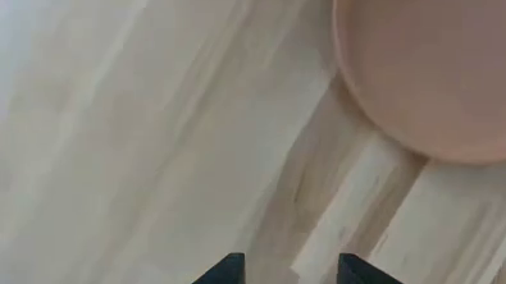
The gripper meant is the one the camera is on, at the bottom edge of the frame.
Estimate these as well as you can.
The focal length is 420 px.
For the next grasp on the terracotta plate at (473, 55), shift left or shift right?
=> Right
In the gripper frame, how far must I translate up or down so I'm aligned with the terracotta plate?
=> 52 mm up
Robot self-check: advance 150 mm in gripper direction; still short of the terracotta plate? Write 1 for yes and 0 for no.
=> 1
